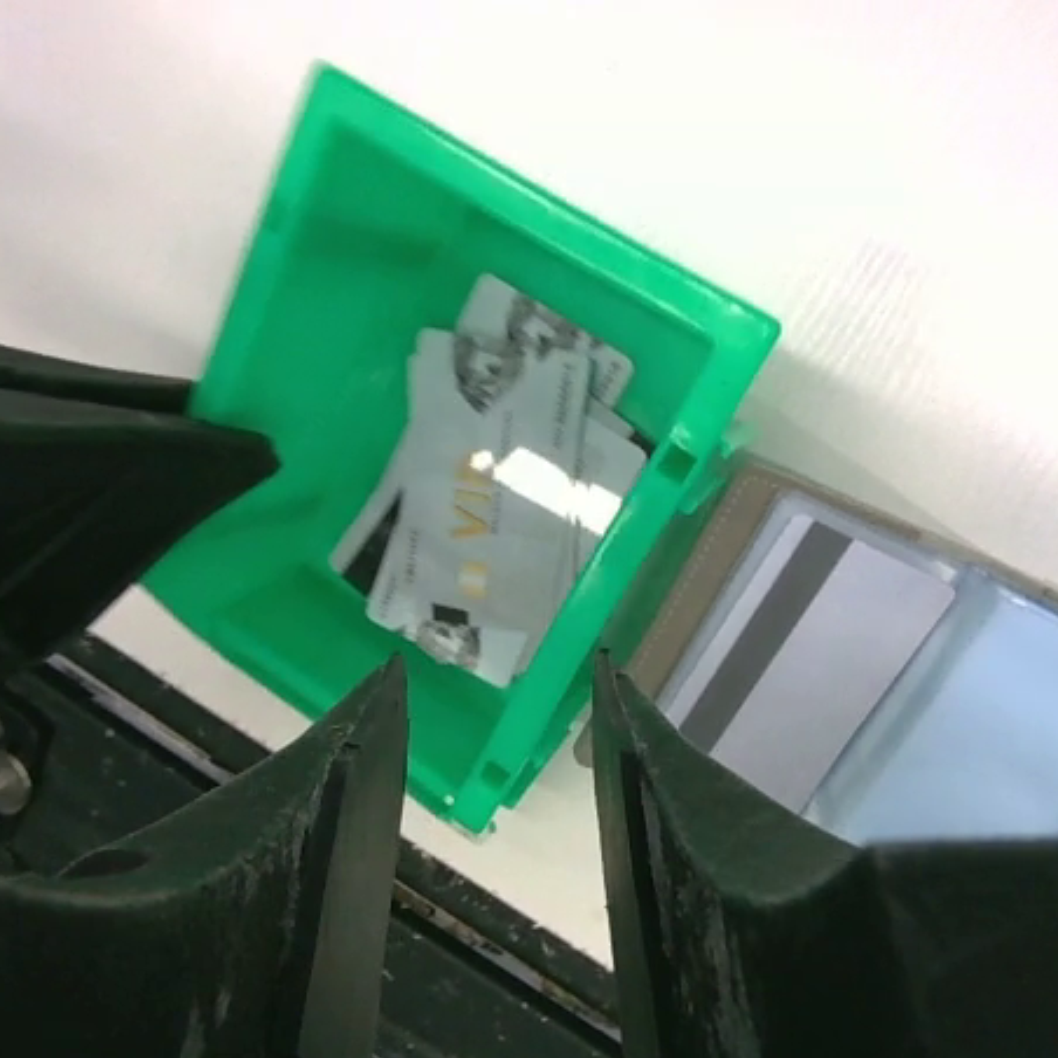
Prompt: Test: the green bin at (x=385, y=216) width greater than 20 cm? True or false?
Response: false

